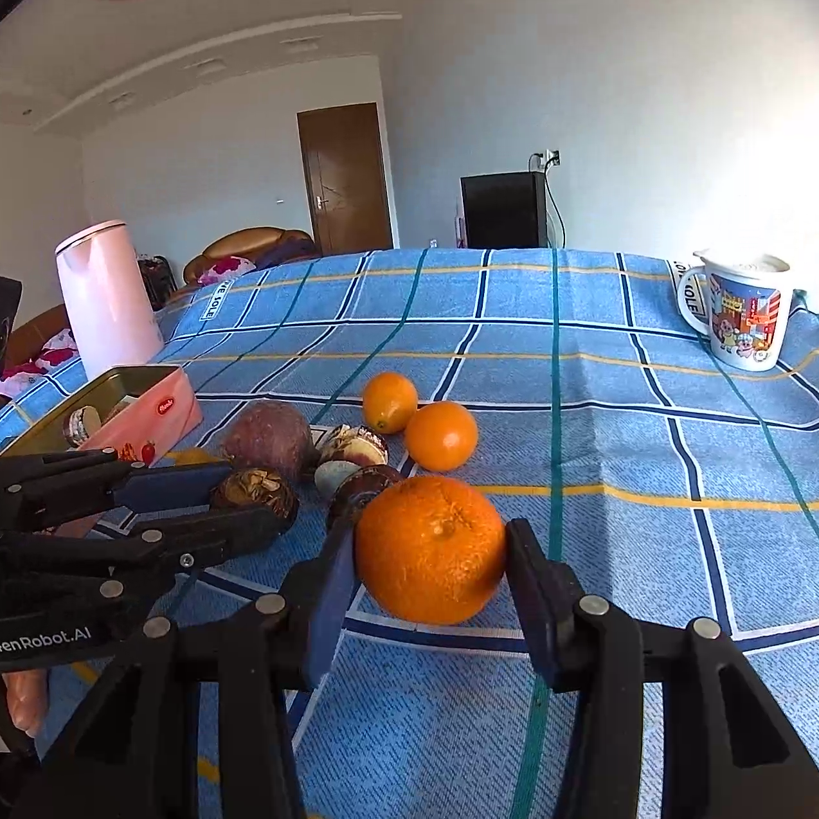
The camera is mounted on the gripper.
1. Could you tell me whether the big orange at (429, 535) would fit into a gap 0.02 m wide?
no
2. Compute the depth of the big orange at (429, 535) in camera coordinates. Roughly is fine.
0.10 m
